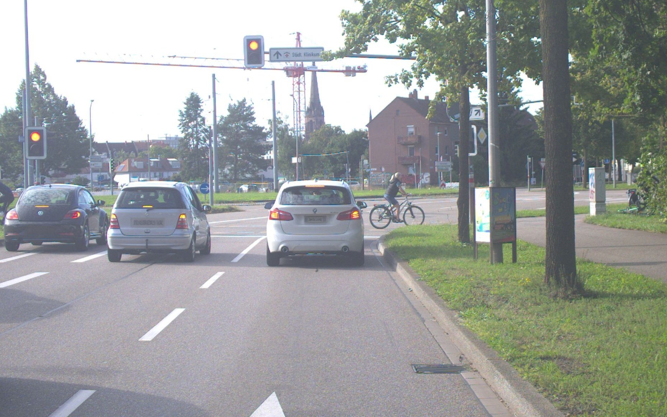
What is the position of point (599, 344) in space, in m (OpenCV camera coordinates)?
(2.32, 1.17, 10.77)

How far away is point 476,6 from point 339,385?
547 inches

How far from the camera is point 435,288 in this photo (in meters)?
16.5

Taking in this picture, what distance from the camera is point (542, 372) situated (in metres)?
9.03

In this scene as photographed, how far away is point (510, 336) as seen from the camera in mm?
10686

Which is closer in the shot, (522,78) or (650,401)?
(650,401)

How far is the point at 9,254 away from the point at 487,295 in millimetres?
14536

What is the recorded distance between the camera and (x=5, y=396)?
8980 millimetres

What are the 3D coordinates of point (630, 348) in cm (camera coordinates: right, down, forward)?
(252, 118, 1051)

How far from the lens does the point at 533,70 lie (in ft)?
74.4

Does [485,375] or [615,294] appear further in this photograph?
[615,294]

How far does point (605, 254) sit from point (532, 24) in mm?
4214

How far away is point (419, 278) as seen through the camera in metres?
18.1

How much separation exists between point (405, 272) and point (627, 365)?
38.4ft

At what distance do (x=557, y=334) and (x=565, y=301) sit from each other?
2.57m

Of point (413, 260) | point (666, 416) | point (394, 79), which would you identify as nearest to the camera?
point (666, 416)

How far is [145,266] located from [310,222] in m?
3.28

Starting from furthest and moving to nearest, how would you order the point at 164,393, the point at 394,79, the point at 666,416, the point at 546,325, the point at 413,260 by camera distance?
the point at 394,79, the point at 413,260, the point at 546,325, the point at 164,393, the point at 666,416

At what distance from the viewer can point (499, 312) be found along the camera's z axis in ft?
43.2

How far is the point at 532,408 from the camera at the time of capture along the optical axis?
791 centimetres

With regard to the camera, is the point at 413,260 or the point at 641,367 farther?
the point at 413,260

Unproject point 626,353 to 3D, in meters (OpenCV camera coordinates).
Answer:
(2.39, 1.18, 10.09)

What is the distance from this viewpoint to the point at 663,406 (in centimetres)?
764
